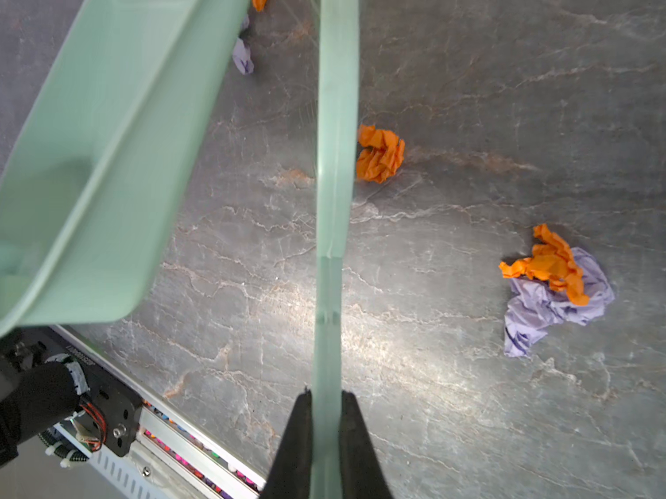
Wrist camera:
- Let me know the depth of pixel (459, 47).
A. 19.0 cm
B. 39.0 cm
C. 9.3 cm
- A. 19.0 cm
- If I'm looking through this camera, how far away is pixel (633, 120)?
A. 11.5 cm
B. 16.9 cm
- B. 16.9 cm
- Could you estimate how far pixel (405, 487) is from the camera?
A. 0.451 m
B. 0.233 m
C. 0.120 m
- B. 0.233 m
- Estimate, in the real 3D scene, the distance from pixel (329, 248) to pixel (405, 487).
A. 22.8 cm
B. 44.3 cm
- A. 22.8 cm
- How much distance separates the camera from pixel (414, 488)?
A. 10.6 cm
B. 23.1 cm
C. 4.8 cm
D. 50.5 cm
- B. 23.1 cm
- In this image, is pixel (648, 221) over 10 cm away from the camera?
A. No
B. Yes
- B. Yes
